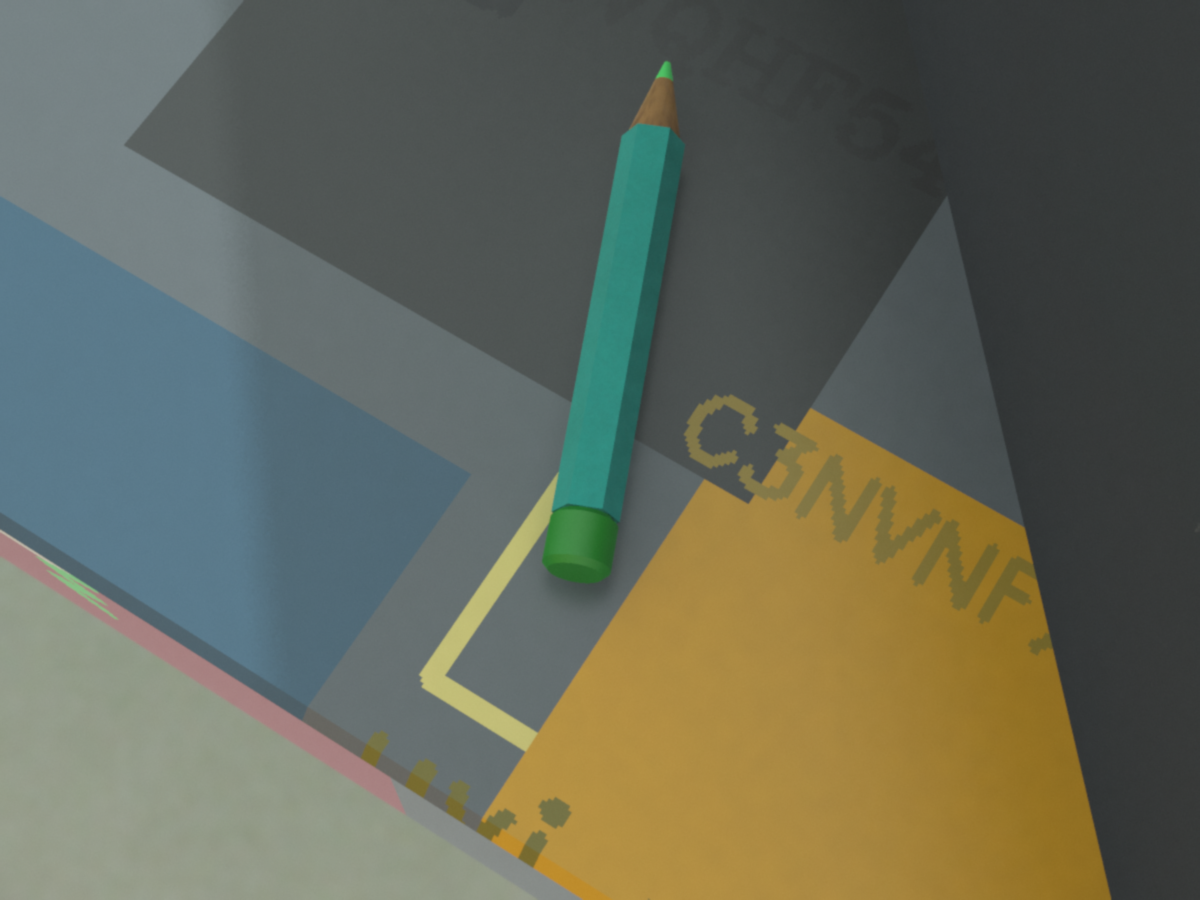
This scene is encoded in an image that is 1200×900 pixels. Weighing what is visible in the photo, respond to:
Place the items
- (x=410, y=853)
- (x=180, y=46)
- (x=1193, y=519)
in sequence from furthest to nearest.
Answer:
(x=410, y=853) → (x=180, y=46) → (x=1193, y=519)

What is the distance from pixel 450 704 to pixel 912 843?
0.231 ft

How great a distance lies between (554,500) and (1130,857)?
0.098m

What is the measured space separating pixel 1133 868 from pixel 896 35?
0.147 m

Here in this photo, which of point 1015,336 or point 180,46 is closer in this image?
point 1015,336

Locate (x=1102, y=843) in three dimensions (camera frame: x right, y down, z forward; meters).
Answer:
(0.072, 0.056, 0.287)

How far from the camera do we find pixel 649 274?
1.037 ft

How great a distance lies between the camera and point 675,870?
289mm

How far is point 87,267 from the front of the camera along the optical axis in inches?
12.87

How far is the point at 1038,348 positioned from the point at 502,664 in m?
0.091

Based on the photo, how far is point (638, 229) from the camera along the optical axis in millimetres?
318

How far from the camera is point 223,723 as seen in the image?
0.951m

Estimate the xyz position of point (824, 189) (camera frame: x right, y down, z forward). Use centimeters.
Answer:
(3.7, -4.3, 33.2)

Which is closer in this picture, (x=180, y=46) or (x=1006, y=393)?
(x=1006, y=393)

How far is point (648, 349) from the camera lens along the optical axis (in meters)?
0.314

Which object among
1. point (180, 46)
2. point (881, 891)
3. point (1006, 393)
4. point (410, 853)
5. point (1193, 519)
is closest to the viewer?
point (1193, 519)

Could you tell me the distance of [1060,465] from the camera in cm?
28.4

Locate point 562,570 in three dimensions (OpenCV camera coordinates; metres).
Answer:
(-0.006, 0.018, 0.300)

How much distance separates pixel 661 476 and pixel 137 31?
0.398 ft

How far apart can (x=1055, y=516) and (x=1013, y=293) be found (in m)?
0.034

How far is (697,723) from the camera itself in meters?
0.297

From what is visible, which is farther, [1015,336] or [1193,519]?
[1015,336]

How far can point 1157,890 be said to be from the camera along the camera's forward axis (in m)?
0.264
